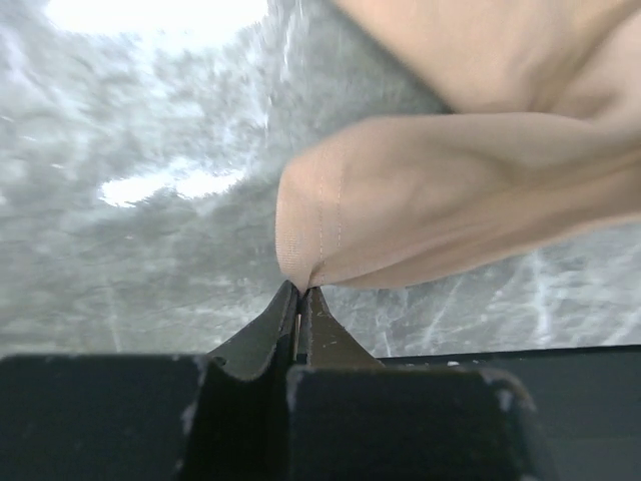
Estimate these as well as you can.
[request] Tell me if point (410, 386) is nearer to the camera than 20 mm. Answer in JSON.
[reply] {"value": false}
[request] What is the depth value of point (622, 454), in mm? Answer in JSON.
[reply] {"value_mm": 263}
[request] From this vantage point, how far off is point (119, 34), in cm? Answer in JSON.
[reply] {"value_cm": 16}
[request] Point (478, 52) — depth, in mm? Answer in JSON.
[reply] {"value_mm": 163}
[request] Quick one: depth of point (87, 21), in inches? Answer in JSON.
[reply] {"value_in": 6}
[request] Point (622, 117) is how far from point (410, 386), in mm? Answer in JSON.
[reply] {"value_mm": 186}
